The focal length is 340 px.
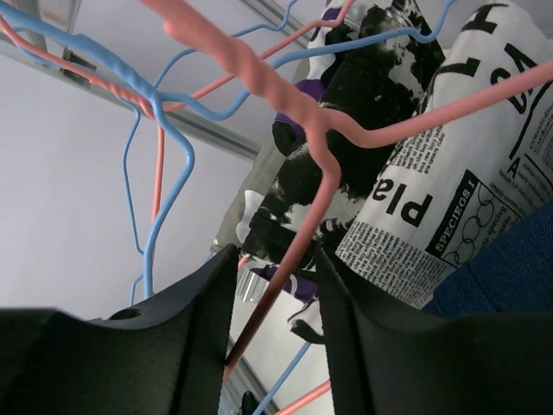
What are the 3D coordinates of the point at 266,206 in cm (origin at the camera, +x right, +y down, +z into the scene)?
(-1.1, -0.3, 28.0)

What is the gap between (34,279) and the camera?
0.606m

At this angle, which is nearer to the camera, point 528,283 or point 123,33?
point 528,283

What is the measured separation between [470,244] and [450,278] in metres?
0.080

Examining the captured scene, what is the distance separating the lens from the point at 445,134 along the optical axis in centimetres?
20.8

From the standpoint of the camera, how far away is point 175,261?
29.28 inches

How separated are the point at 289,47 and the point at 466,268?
2.324 feet

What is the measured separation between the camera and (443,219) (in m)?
0.209

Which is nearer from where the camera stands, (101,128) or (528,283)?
(528,283)

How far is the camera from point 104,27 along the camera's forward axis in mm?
559

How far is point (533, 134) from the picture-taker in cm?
23.2

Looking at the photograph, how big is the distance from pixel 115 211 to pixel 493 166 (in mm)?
619

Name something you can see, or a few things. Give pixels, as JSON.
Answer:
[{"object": "pink hanger", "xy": [259, 67]}]

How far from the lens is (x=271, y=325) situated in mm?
701

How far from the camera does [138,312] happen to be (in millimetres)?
75

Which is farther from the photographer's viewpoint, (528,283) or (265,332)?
(265,332)

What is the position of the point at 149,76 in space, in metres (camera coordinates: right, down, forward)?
(-0.238, -0.243, 0.612)

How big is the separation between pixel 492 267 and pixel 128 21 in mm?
656
